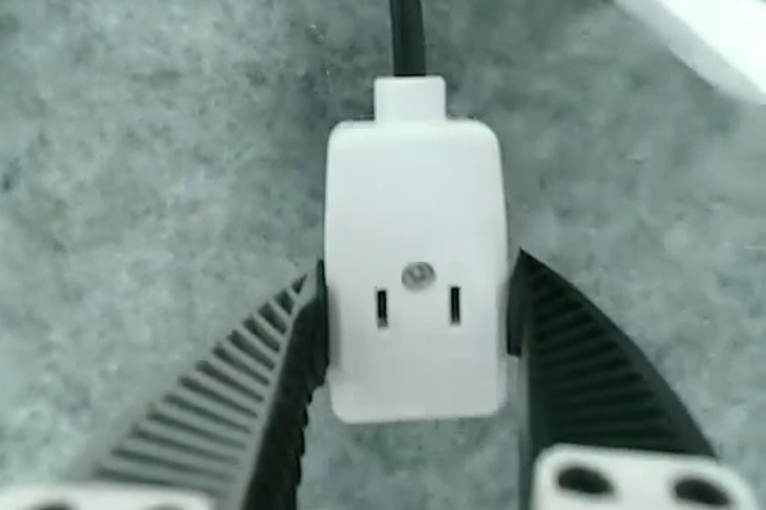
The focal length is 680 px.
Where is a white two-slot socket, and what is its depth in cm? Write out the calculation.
Position in the image: (417, 232)
Opposite edges: (409, 79), (422, 418)
Apparent size = sqrt((422 - 409)**2 + (418 - 79)**2) = 339 px
Actual size ~ 5.6 cm
Depth = focal length * actual size / apparent size = 680 * 5.6 / 339 = 11.2 cm
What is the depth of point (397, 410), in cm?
11.3
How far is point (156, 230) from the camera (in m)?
0.142
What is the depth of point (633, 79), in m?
0.144
